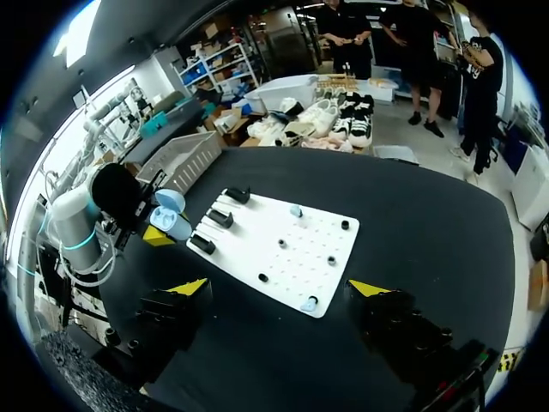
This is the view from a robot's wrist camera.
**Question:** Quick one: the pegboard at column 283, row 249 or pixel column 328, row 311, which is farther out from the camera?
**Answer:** pegboard at column 283, row 249

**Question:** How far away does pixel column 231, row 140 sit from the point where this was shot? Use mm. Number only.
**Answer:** 1736

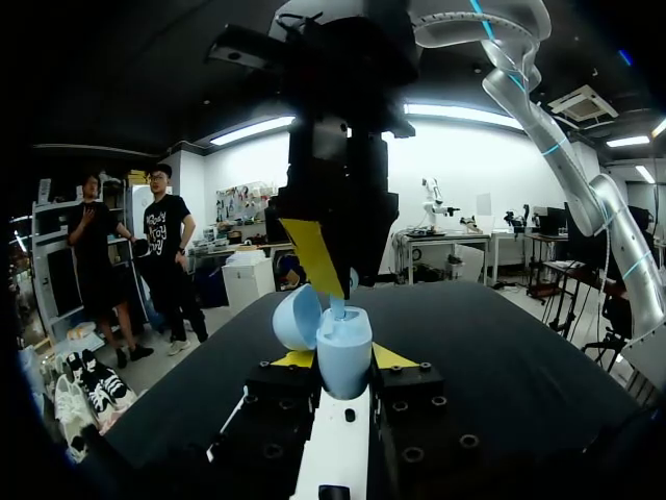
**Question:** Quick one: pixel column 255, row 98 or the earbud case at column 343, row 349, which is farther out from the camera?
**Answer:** pixel column 255, row 98

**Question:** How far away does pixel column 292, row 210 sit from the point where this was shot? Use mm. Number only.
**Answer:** 82

